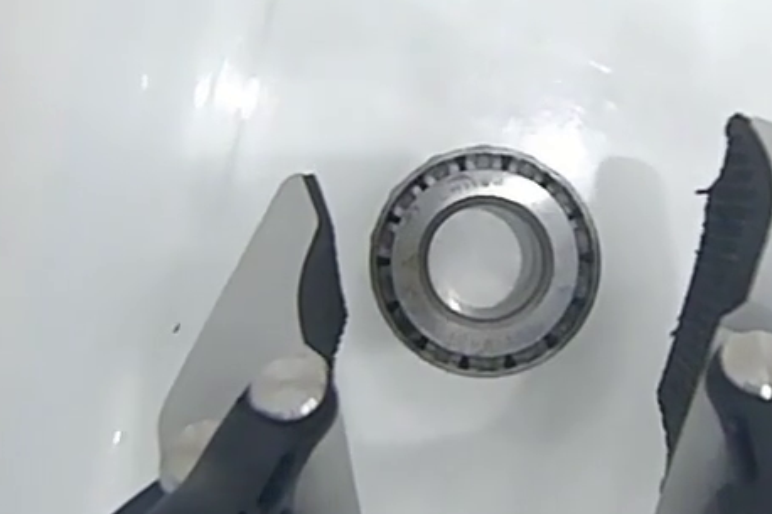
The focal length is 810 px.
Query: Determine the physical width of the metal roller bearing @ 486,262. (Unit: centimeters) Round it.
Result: 4
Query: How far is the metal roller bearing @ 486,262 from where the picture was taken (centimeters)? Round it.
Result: 14
